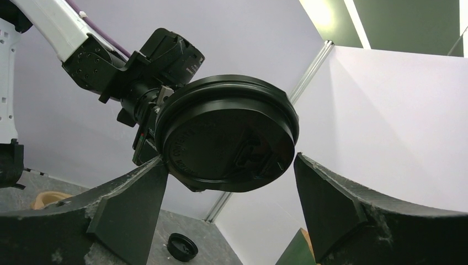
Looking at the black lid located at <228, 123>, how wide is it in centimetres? 8.4 cm
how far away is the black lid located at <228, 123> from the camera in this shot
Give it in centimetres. 12.8 cm
